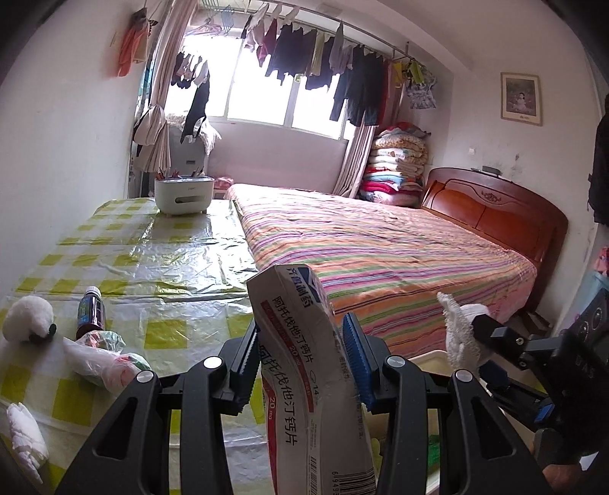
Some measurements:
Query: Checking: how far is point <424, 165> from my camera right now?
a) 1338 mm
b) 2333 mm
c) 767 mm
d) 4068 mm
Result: b)
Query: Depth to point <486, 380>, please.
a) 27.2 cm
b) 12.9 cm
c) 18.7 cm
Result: b)
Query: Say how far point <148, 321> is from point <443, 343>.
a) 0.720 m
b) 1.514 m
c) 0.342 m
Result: a)
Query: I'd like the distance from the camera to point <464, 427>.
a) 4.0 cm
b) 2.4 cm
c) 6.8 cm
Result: a)
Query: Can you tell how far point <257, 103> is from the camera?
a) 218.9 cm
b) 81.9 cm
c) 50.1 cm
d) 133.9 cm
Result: a)
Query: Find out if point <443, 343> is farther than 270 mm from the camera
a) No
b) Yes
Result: b)
